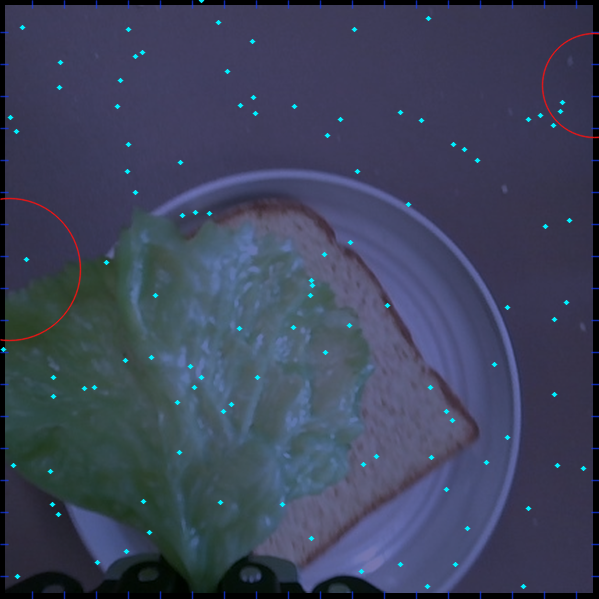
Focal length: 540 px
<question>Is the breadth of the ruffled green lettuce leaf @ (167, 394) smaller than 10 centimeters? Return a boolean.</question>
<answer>true</answer>
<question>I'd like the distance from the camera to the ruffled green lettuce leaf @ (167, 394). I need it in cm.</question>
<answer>11.7 centimeters</answer>
